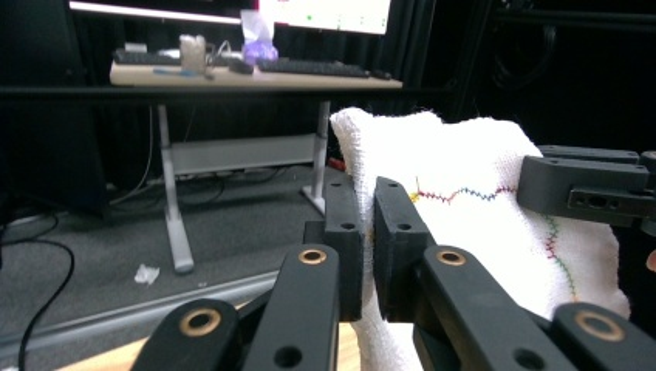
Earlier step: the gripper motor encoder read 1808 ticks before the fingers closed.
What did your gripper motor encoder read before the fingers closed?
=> It read 1808 ticks.
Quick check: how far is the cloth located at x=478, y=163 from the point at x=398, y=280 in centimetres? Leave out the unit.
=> 9.7
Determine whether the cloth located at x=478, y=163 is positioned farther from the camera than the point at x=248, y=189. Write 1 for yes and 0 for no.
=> 0
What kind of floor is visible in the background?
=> Grey carpet
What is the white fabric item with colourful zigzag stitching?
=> A towel or cloth
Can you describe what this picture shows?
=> Your black gripper fingers are at a white cloth with coloured stitching, with another gripper at its right side and a desk with keyboards and a screen in the background.
